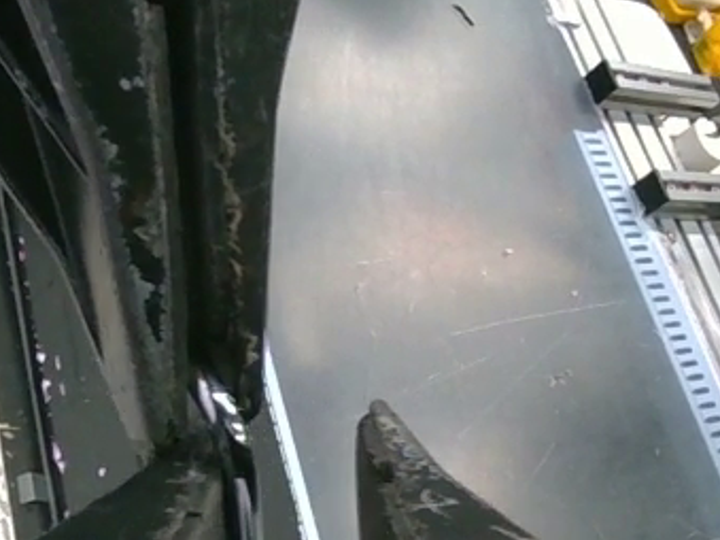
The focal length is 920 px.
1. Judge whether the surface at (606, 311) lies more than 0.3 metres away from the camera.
Yep.
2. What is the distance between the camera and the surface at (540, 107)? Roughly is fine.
0.76 metres.
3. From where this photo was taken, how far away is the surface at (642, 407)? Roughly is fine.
Depth: 0.65 metres.
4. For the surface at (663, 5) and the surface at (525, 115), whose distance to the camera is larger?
I think the surface at (663, 5).
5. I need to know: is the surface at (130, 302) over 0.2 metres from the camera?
Nope.
